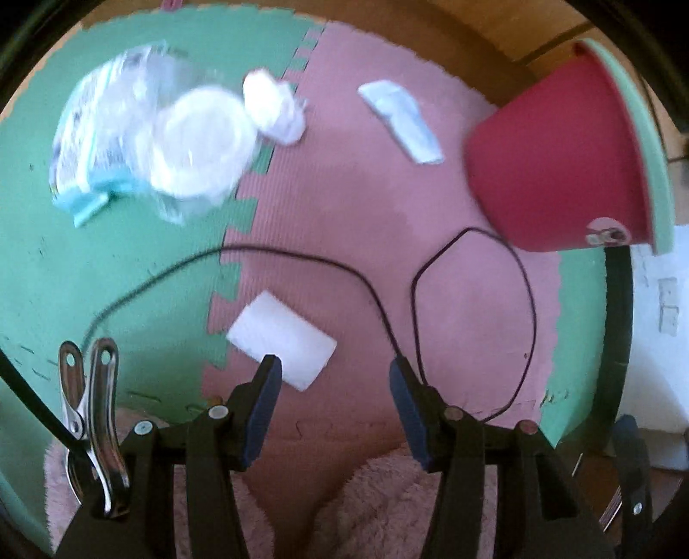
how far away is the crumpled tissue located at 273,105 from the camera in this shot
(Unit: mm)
around 187mm
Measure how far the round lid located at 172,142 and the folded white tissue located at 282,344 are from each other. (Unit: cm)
around 19.2cm
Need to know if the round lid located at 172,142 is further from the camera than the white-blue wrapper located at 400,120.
no
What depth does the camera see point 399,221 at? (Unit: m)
around 0.261m
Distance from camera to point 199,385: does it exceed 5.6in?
yes
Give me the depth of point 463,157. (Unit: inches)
around 11.7in
